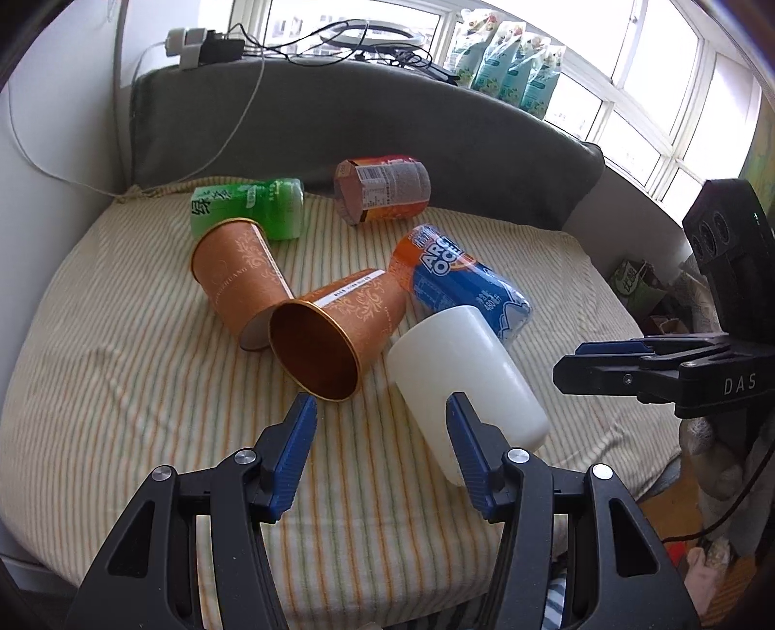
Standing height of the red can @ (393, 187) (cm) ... 7.7
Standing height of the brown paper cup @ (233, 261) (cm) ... 6.5
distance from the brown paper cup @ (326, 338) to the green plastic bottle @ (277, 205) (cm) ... 14.5
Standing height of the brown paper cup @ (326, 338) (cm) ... 7.0
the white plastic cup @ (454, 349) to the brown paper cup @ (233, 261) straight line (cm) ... 15.5
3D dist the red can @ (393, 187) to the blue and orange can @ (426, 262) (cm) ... 12.4
